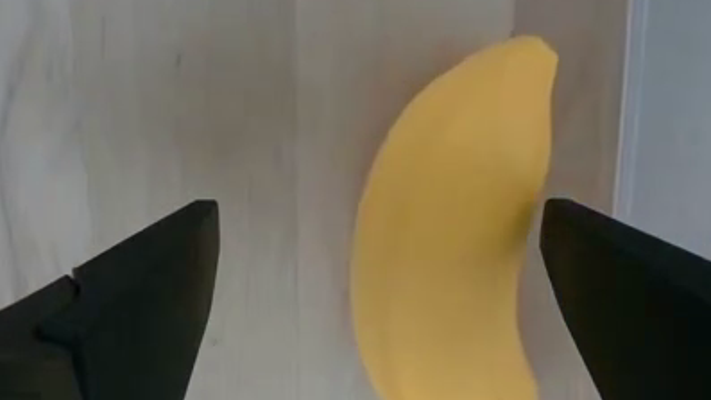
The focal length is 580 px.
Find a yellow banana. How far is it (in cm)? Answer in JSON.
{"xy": [455, 185], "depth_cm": 10.5}
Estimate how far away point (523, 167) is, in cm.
10.7
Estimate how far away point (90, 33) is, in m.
0.121
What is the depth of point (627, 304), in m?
0.082
